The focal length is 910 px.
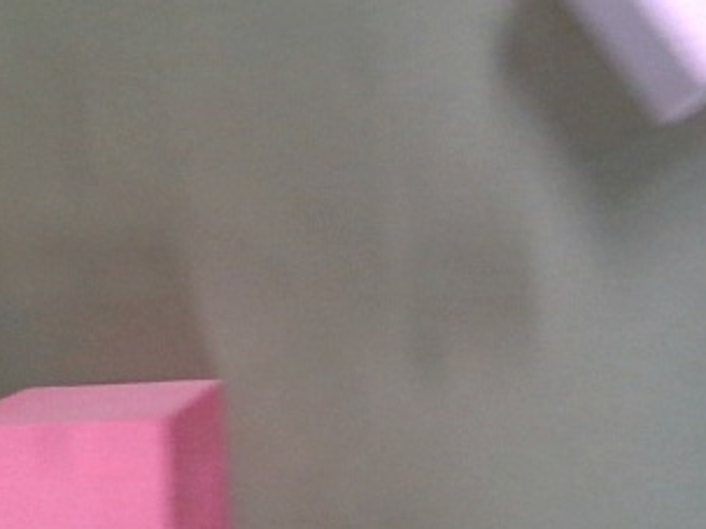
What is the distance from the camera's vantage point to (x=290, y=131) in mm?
254

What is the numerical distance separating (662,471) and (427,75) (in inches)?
4.82

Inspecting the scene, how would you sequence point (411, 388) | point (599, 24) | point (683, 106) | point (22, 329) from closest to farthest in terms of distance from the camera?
point (683, 106), point (599, 24), point (411, 388), point (22, 329)

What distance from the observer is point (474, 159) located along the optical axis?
0.803 feet

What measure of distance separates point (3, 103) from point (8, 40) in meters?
0.019

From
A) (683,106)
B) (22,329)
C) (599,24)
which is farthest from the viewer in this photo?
(22,329)

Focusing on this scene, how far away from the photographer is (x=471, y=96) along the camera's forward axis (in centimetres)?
24.5

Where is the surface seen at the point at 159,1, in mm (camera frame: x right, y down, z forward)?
(-56, -76, 260)

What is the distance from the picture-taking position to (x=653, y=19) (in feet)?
0.584

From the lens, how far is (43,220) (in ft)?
0.879

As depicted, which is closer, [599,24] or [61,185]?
[599,24]

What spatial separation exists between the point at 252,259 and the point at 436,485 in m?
0.081

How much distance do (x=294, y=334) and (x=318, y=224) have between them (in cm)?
3.2

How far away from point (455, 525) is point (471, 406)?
33mm

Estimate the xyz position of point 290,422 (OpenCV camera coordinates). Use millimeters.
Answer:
(-18, 45, 256)

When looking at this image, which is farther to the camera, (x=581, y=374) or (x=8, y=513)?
(x=581, y=374)

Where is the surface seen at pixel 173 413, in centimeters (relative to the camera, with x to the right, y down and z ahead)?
(-4.2, 3.5, 21.1)

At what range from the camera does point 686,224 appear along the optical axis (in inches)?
9.27

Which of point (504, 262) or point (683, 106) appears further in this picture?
point (504, 262)

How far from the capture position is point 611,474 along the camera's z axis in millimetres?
240

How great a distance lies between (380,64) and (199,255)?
0.244 ft

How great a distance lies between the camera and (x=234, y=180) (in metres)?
0.257

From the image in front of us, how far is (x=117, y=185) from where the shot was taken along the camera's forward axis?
0.864ft
